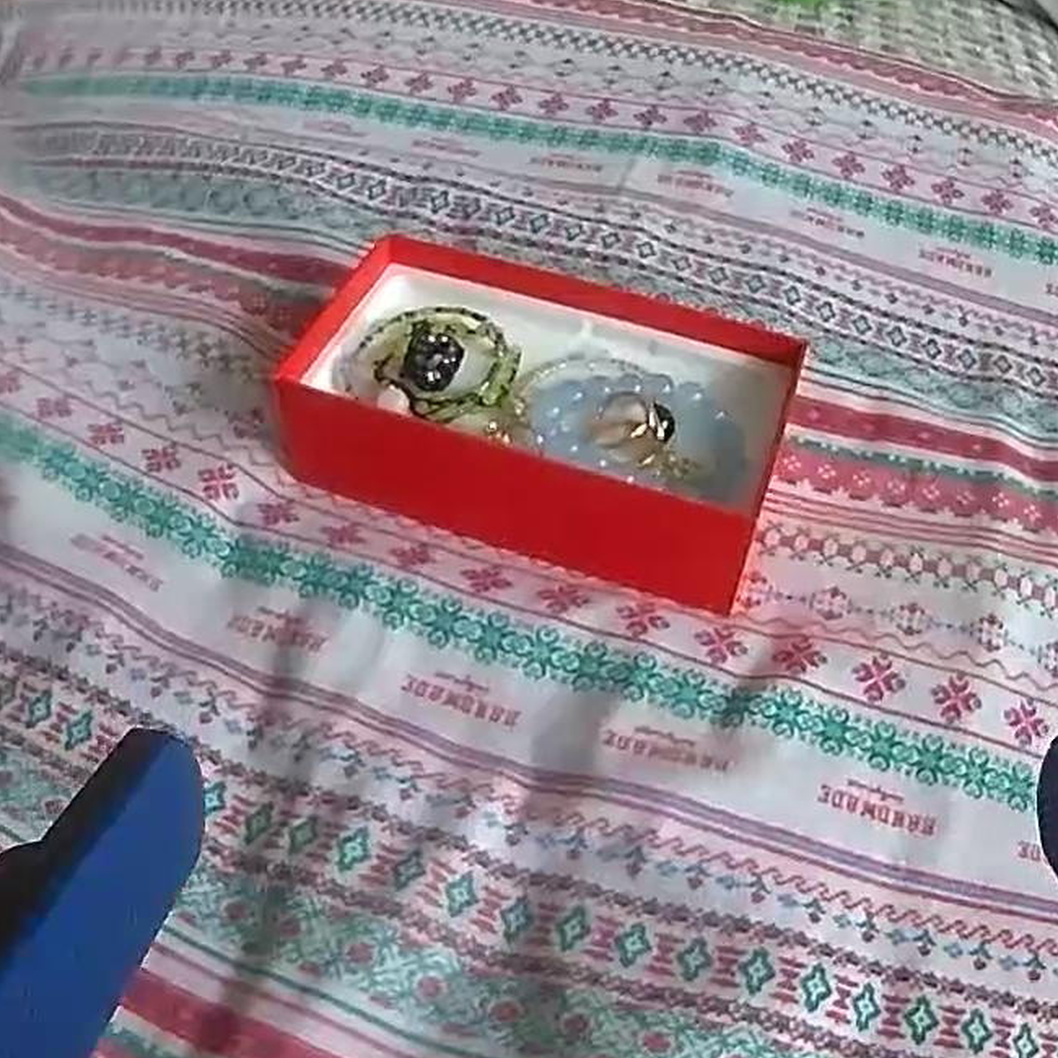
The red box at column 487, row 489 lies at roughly 344 millimeters from the camera.
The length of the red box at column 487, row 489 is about 181 millimeters.
